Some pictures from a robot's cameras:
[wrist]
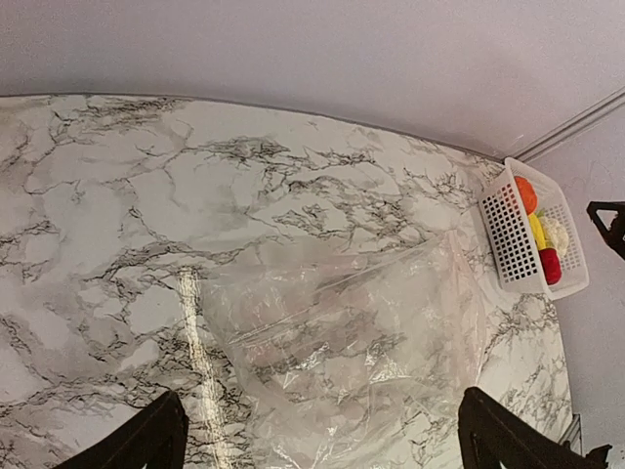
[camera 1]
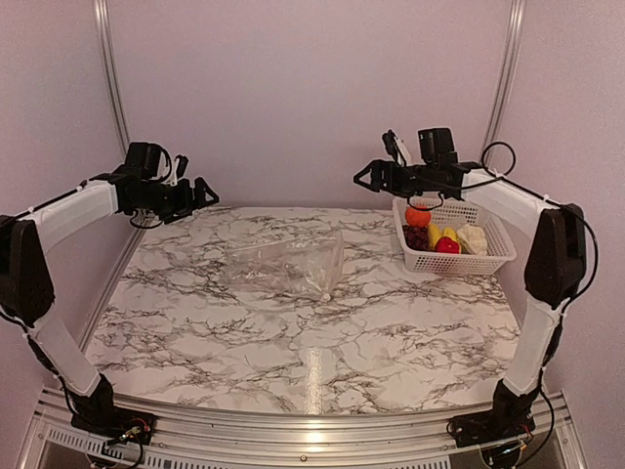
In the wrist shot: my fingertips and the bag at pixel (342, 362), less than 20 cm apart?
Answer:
No
